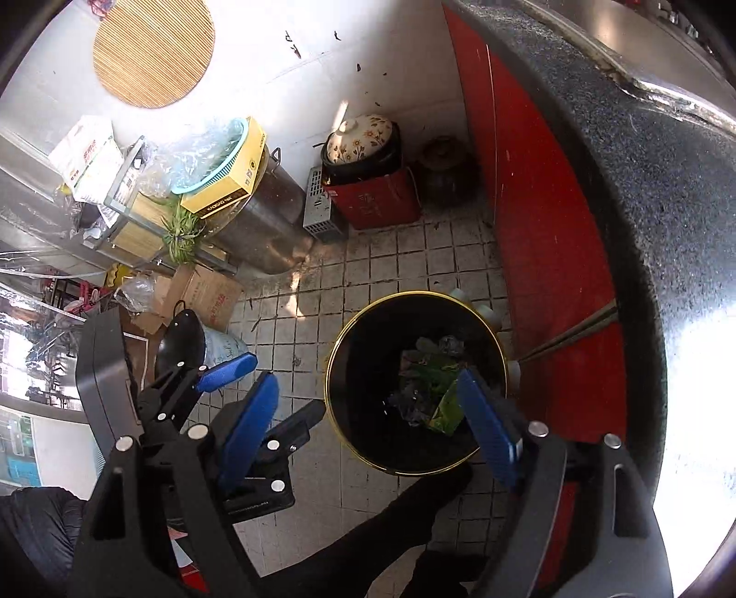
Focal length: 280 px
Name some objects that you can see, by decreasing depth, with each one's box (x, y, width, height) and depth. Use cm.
cardboard box: [159, 264, 84, 68]; 107.0 cm
cardboard box: [131, 312, 36, 23]; 105.0 cm
cardboard box: [151, 274, 21, 42]; 104.5 cm
large metal pot: [205, 146, 109, 129]; 90.5 cm
red box: [325, 167, 95, 63]; 86.2 cm
green plant: [163, 204, 41, 60]; 77.1 cm
floral pot lid: [327, 115, 66, 49]; 73.3 cm
yellow box: [181, 117, 85, 101]; 70.1 cm
blue plastic basket: [171, 118, 77, 77]; 65.1 cm
black trash can: [325, 291, 182, 185]; 47.8 cm
green plastic wrapper: [426, 381, 39, 55]; 47.2 cm
red cabinet: [446, 8, 181, 577]; 26.7 cm

